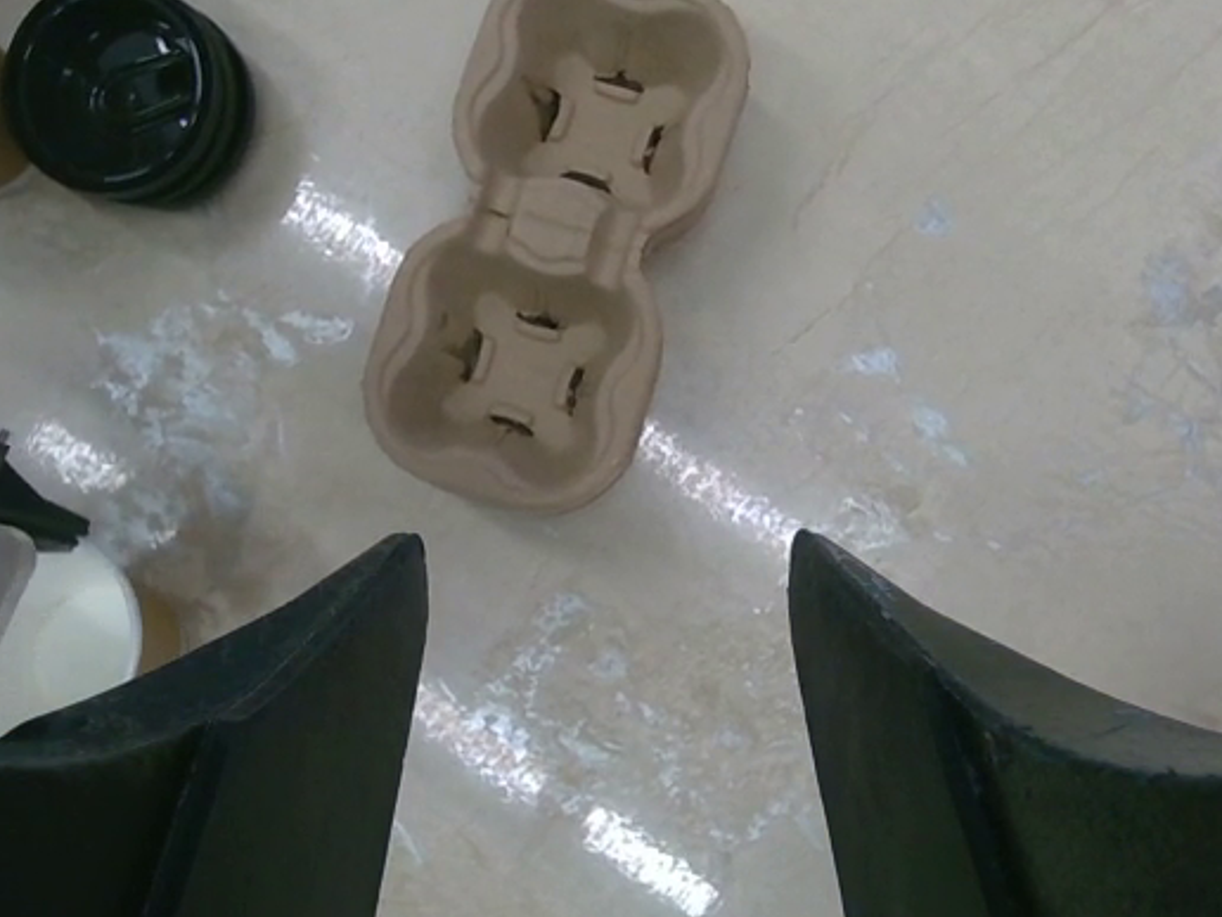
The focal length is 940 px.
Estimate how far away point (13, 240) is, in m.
0.42
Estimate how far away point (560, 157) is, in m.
0.40
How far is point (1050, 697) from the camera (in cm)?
8.2
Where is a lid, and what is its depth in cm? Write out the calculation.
Location: (114, 100)
Endpoints: (23, 26), (206, 149)
Size in the image = sqrt((206 - 23)^2 + (149 - 26)^2) = 220 px
Physical size: about 8.8 cm
Distance = focal length * physical size / size in the image = 940 * 8.8 / 220 = 37.6 cm
